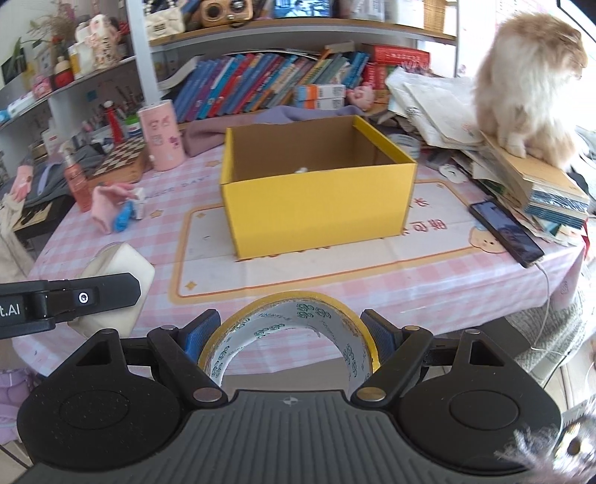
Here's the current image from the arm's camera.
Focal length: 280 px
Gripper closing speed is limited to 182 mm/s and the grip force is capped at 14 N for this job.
**Which lies at a shorter distance from the camera: the surface at x=168, y=353 or the yellow cardboard box at x=317, y=194?**
surface at x=168, y=353

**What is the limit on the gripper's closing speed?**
The gripper's closing speed is limited to 182 mm/s.

**What's the depth to the phone at x=505, y=233 in cm?**
36.8

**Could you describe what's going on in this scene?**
A gripper is holding a roll of tape in front of a cluttered table with a pink checked cloth and an open box on it. A fluffy cat sits on a stack of books and papers to the right, and shelves behind the table hold a row of books and various ornaments.

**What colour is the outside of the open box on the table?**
Bright yellow.

**Checking: how far is the point at x=209, y=261 from my camera right now in cm?**
37.6

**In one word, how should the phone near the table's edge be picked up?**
Carefully.

